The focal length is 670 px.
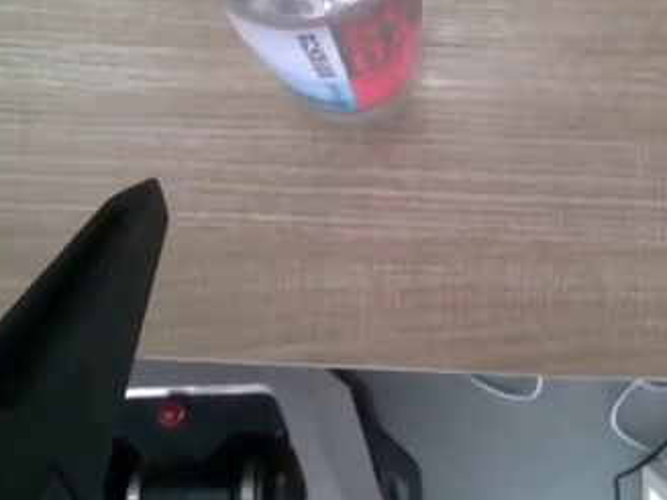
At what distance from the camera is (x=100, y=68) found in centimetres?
30.7

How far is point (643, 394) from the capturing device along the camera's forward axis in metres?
0.963

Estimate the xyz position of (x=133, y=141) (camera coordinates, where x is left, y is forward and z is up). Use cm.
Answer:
(8.9, 30.5, 4.8)

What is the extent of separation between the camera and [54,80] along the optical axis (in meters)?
0.309

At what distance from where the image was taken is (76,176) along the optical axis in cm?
30.8

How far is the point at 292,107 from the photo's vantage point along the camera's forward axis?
0.977ft

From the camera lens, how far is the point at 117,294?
0.102m

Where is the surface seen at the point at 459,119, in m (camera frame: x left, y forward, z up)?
(-0.056, 0.291, 0.057)

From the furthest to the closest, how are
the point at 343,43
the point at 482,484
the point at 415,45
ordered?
the point at 482,484, the point at 415,45, the point at 343,43

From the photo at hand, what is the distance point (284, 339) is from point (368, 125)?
10.1 cm

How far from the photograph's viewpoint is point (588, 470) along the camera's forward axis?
96.7cm

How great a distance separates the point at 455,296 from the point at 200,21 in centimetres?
16.7

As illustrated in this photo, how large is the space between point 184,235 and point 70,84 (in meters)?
0.086

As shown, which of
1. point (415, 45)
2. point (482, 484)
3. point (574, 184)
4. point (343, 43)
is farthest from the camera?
point (482, 484)

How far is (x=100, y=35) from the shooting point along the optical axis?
0.307 meters

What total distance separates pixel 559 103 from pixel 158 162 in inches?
7.06

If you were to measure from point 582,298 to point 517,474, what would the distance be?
30.58 inches

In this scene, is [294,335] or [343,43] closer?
[343,43]

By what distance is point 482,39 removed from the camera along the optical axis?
290mm

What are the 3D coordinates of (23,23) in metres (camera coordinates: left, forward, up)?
(0.140, 0.310, 0.103)

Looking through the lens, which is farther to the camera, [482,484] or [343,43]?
[482,484]

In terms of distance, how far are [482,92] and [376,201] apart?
6.6 centimetres
